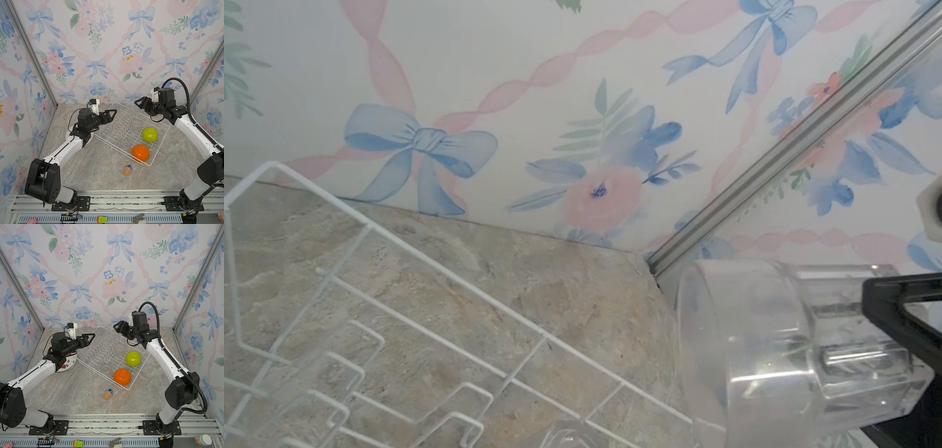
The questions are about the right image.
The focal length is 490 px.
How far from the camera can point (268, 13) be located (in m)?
0.369

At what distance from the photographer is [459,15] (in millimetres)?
423

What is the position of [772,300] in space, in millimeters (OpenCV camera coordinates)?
(77, 30, 187)

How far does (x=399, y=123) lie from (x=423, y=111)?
0.025 metres

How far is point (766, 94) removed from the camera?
26.07 inches

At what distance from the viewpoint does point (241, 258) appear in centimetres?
38.8

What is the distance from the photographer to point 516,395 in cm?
47.2

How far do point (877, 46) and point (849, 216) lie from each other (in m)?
0.230

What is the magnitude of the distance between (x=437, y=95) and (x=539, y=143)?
131mm

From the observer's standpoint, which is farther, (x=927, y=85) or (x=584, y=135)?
(x=927, y=85)

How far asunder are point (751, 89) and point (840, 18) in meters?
0.132

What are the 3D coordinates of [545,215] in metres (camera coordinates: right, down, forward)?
(-0.048, -0.008, 0.673)

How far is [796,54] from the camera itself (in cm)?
62.2

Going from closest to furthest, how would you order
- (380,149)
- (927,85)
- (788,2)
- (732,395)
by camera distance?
(732,395)
(380,149)
(788,2)
(927,85)

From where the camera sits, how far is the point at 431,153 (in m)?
0.518

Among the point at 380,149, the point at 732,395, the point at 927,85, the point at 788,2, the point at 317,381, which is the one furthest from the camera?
the point at 927,85

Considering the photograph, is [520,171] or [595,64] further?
[520,171]

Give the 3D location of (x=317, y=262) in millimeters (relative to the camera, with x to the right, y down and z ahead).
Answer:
(-216, 32, 427)

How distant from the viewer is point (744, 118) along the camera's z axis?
68.5cm

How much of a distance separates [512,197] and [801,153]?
467mm

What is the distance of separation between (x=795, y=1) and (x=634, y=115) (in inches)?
8.58

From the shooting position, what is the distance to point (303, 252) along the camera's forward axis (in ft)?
1.389

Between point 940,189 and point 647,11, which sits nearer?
point 940,189
